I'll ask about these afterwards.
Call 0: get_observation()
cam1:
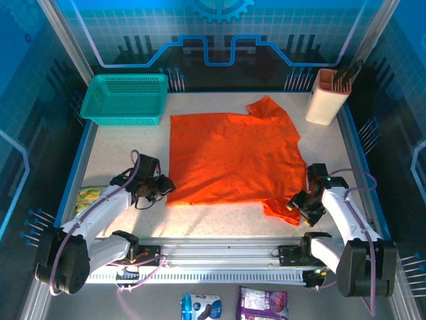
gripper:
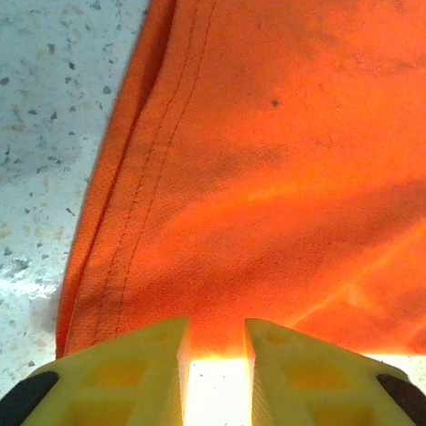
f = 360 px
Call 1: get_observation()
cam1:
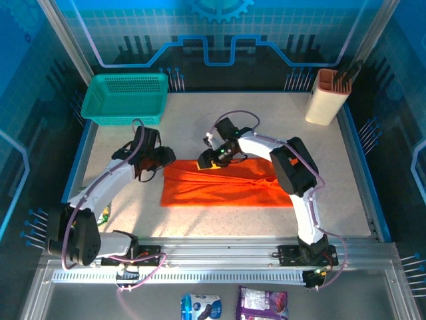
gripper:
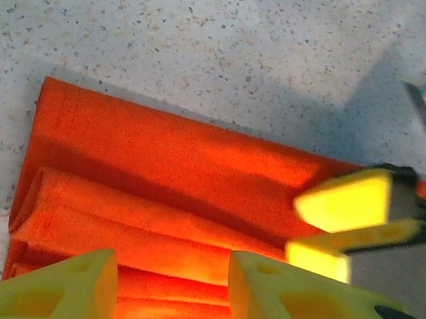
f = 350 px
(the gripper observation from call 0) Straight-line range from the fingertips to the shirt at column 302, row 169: 0.101m.
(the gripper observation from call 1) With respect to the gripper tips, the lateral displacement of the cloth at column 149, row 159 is 0.014m to the left.
